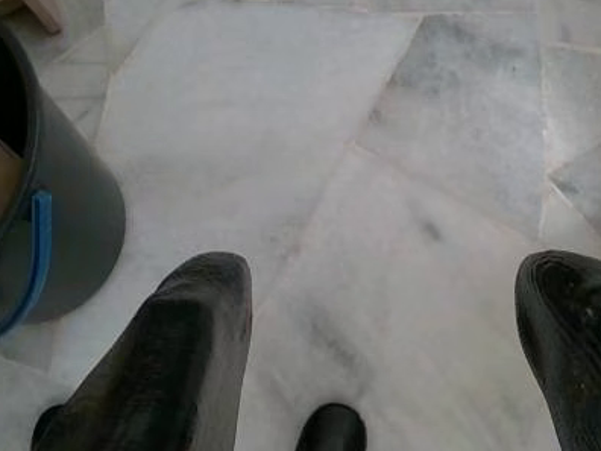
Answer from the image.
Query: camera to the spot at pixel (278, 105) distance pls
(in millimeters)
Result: 720 millimeters.
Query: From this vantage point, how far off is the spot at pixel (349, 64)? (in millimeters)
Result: 724 millimeters.
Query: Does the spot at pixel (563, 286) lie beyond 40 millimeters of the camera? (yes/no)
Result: Yes.
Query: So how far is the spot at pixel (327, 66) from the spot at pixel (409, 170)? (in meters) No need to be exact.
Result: 0.16 meters.
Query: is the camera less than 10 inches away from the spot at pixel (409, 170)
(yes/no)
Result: No.
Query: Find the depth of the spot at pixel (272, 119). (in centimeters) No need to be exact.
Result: 72 centimeters.
